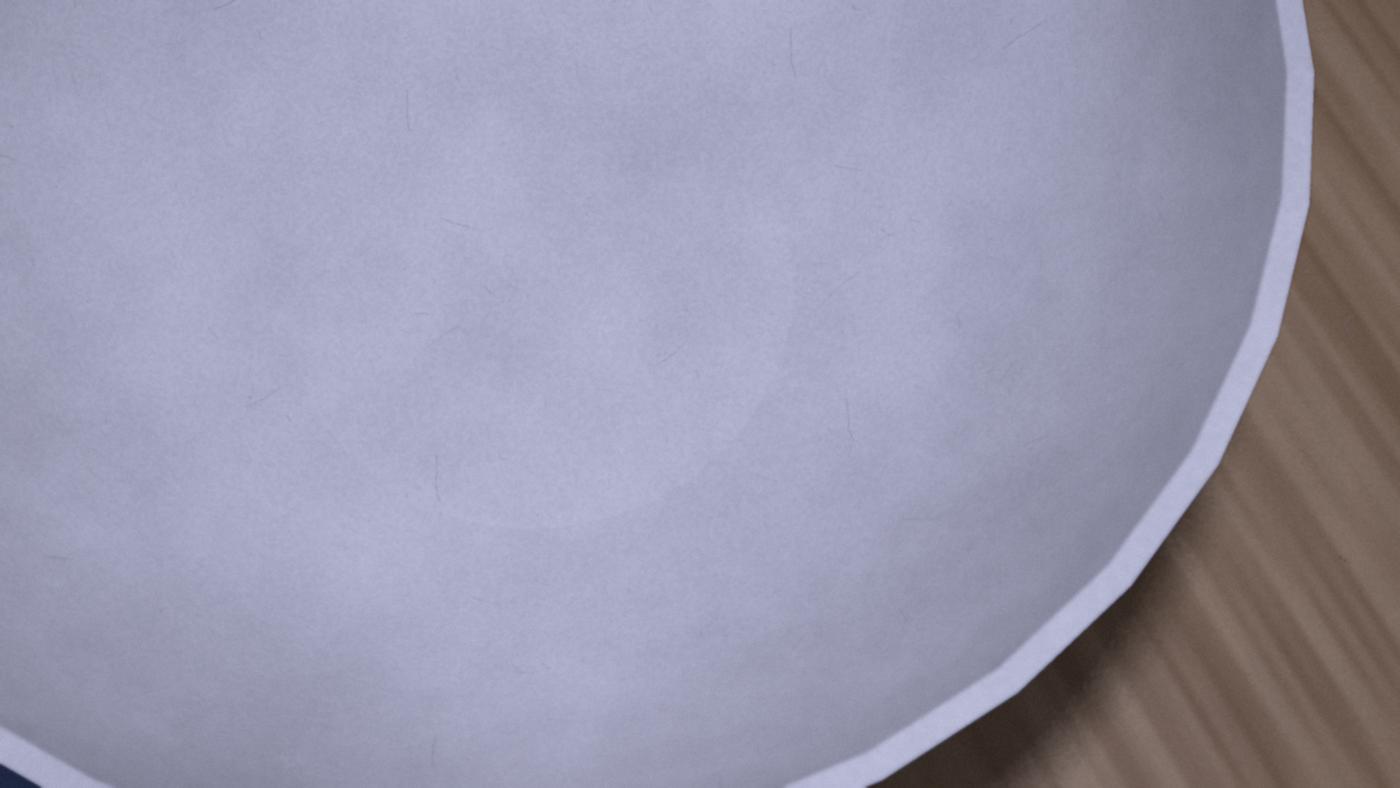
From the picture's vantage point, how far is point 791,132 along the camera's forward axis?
291 mm

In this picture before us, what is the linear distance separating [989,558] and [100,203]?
138 mm

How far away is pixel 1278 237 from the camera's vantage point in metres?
0.208

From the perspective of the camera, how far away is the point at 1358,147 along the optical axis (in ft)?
0.971

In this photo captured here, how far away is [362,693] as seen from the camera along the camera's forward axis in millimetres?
245

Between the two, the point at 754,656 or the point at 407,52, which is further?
the point at 407,52

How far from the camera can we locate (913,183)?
281 millimetres

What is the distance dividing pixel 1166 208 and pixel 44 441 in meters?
0.150

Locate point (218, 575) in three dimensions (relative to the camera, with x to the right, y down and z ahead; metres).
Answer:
(-0.065, 0.025, 0.256)

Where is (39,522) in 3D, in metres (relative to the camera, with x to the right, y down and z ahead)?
(-0.085, 0.017, 0.244)

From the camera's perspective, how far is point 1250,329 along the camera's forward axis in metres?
0.204

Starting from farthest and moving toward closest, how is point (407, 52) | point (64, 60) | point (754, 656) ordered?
point (407, 52) > point (64, 60) > point (754, 656)

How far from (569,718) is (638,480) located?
0.143 ft

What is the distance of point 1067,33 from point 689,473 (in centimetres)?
8.1

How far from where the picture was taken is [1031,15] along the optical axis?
0.266m

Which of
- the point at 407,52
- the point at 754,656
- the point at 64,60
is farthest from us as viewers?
the point at 407,52

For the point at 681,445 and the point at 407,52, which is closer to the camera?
the point at 681,445

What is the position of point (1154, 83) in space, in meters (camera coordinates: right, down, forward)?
(0.059, -0.040, 0.246)

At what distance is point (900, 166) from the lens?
283 mm

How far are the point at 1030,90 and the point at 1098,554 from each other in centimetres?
8.6

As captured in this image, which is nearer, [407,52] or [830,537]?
[830,537]

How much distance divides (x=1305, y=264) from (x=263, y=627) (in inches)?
6.42

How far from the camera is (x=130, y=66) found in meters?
0.279
